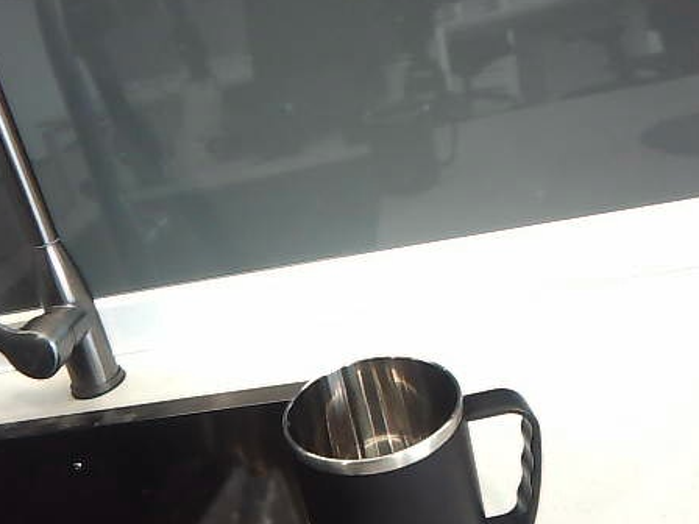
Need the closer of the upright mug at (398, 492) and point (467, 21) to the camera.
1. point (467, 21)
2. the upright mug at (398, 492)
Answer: 2
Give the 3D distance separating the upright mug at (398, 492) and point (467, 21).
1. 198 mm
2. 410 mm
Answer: 2
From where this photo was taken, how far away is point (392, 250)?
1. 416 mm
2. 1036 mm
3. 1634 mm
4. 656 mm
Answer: 4
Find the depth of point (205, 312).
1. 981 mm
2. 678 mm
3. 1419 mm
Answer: 2
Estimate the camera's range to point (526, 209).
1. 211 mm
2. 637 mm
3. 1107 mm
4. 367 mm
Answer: 2
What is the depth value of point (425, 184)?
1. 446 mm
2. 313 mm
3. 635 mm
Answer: 3
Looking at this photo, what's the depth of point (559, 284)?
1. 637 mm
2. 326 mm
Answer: 1
